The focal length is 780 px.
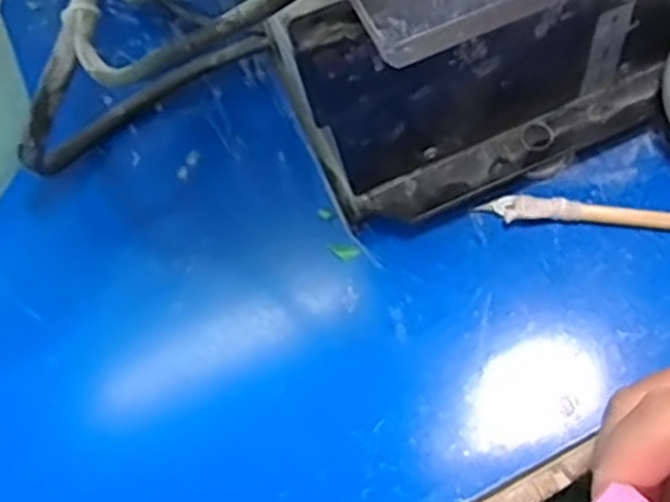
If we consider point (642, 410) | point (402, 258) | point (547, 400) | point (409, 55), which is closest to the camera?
point (409, 55)

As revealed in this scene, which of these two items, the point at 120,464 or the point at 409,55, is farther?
the point at 120,464

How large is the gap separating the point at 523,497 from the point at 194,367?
0.125m

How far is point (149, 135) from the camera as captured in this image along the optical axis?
1.123ft

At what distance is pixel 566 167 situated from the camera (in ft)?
1.000

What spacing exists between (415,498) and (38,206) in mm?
186

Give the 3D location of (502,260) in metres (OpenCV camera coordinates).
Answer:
(0.065, 0.004, 0.294)

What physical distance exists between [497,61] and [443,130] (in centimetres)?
3.8

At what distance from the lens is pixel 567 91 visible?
0.949 ft

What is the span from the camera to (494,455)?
26.7cm

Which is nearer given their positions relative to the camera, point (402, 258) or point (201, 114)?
point (402, 258)

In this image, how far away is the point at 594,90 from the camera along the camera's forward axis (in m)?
0.292

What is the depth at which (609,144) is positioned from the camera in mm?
304

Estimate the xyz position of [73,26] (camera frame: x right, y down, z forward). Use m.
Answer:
(-0.083, -0.075, 0.277)

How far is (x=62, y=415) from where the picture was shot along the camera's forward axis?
0.990ft

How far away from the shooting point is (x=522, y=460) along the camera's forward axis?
26.6 centimetres

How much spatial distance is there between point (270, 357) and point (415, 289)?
5.7 centimetres

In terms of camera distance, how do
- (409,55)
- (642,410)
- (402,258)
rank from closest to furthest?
1. (409,55)
2. (642,410)
3. (402,258)

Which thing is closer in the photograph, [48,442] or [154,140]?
[48,442]

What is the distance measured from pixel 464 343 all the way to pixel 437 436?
3.4 centimetres

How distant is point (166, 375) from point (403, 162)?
0.372ft

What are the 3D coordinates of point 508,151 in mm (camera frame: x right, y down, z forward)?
(68, -38, 294)

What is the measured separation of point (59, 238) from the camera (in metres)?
0.331
